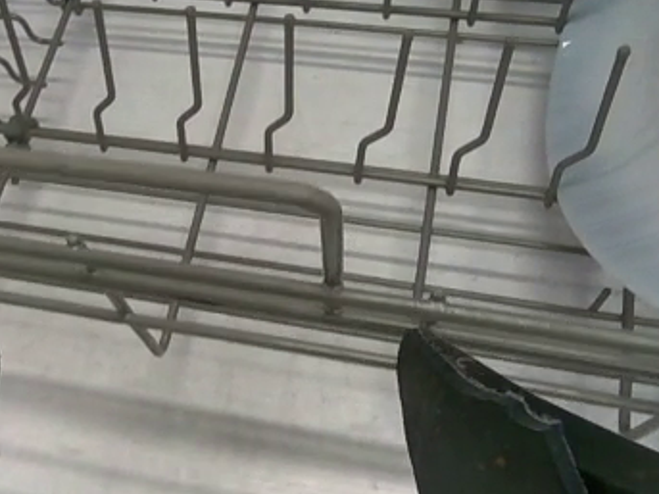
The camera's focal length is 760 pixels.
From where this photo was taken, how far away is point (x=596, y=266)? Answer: About 37.8 cm
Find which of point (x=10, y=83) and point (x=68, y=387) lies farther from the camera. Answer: Point (x=10, y=83)
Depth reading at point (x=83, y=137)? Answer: About 40.8 cm
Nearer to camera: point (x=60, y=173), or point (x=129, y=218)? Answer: Point (x=60, y=173)
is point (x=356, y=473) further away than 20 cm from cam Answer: Yes
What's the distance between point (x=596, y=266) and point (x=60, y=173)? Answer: About 28.0 cm
